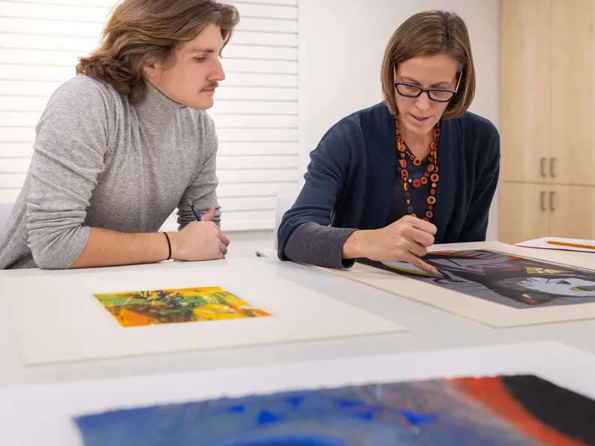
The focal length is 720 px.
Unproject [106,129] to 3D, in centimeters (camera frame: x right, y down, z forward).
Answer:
(-42, -20, 158)

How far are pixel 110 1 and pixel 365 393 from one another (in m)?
3.17

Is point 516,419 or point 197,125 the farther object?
point 197,125

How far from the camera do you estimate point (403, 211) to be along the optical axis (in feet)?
5.84

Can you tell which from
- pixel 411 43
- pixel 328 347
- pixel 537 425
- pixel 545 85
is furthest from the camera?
pixel 545 85

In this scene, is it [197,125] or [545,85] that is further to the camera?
[545,85]

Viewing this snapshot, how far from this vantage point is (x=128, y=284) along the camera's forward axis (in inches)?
44.3

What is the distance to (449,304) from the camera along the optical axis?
938mm

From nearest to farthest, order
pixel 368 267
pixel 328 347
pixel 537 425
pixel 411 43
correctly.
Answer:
pixel 537 425
pixel 328 347
pixel 368 267
pixel 411 43

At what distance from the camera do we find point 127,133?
1.65m

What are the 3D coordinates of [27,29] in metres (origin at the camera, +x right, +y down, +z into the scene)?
(-1.21, -0.87, 3.27)

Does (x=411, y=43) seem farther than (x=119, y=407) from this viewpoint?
Yes

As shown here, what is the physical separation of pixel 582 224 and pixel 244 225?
5.46ft

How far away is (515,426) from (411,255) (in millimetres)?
719

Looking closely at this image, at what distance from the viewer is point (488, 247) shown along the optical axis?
1.56 meters

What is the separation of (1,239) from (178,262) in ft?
1.65

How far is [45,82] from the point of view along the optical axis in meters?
3.31

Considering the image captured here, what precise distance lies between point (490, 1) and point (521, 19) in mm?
271

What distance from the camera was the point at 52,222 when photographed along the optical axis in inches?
56.1

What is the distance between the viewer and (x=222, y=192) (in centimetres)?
360

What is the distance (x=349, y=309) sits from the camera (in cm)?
92

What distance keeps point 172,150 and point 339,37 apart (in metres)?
2.27

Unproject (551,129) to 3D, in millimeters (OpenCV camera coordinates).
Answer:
(1309, -483, 3664)
